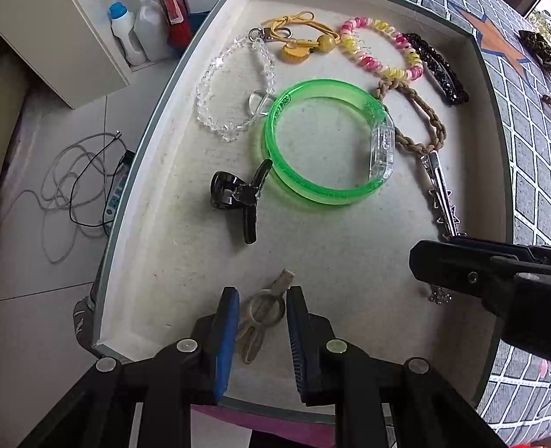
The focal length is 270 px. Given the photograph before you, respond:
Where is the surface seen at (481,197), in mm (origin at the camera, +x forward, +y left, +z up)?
(148, -145, 19)

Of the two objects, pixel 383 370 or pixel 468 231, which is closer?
pixel 383 370

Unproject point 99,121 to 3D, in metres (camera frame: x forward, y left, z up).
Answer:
(0.769, 0.634, 0.375)

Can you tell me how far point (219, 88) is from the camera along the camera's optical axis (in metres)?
0.160

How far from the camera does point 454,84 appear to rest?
0.163 metres

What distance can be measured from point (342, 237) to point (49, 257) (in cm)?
97.5

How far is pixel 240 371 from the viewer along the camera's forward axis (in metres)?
0.129

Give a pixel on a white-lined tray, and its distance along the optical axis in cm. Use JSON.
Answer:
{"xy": [138, 172], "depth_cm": 11.8}

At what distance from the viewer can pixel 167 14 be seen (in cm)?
61.3

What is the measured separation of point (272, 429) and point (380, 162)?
168mm

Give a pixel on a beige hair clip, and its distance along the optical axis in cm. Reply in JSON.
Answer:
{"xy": [262, 311], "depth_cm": 13.3}

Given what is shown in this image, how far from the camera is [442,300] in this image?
13.9 cm

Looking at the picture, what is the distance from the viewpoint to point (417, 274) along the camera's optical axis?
0.116m

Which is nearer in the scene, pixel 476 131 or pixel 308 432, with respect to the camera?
pixel 308 432

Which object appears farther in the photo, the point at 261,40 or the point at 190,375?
the point at 261,40

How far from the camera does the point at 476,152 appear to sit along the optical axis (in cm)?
15.7

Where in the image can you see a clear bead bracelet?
(225, 89)

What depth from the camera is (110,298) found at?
110 mm

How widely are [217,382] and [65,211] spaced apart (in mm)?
943

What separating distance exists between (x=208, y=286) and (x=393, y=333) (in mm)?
108
